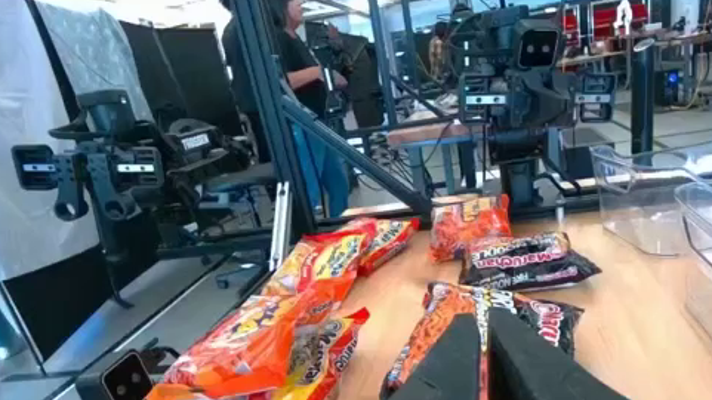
What would a ruler say the beef packet seen at (515, 264) is, lengthwise?
Answer:
5.1 inches.
Along the viewing direction, how far away is the beef packet seen at (515, 264)?
Answer:
20.1 inches.
